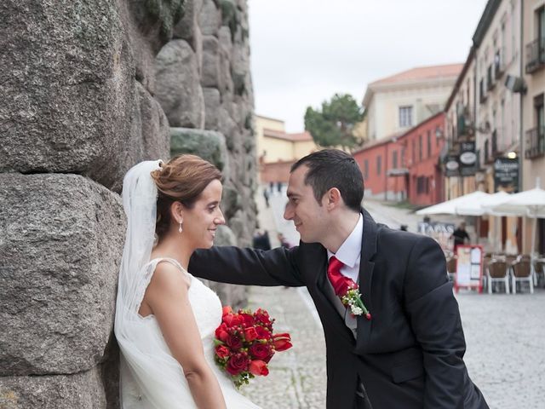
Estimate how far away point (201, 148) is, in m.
4.836
